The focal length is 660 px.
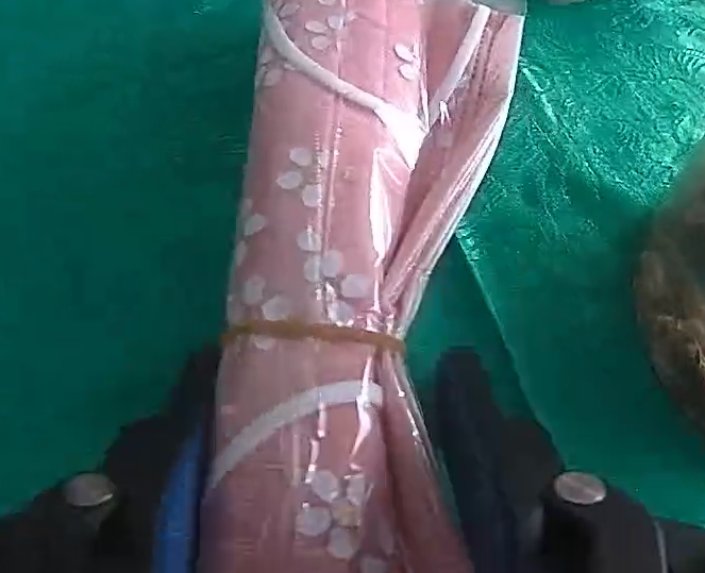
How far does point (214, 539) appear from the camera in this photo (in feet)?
0.300

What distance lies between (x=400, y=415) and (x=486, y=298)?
0.176ft

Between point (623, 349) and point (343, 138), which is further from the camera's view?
point (623, 349)

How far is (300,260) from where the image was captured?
0.364 ft

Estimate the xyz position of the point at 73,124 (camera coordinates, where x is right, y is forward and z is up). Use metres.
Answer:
(-0.078, 0.167, 0.044)

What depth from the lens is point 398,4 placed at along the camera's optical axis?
0.138 meters

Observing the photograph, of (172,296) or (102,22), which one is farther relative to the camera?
(102,22)

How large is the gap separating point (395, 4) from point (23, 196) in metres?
0.106

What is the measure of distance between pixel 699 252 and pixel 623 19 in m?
0.120

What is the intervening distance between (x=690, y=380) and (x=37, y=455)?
142mm

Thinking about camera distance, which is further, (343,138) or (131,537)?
(343,138)

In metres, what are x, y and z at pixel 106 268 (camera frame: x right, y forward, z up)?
(-0.058, 0.147, 0.003)

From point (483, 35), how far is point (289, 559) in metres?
0.117

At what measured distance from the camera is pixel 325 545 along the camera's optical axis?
3.59 inches

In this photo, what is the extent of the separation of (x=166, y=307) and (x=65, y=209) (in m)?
0.040

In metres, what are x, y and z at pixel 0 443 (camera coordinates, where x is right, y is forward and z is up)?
(-0.075, 0.124, -0.036)

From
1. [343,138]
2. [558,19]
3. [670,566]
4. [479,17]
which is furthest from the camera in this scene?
[558,19]

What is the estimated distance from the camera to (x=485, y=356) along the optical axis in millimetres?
142

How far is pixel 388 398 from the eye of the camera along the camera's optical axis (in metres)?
0.105

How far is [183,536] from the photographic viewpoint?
8.2 centimetres

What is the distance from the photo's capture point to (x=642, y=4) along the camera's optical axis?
0.211 metres

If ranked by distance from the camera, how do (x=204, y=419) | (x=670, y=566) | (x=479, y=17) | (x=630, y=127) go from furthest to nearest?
1. (x=630, y=127)
2. (x=479, y=17)
3. (x=204, y=419)
4. (x=670, y=566)

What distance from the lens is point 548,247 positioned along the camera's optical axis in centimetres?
15.7
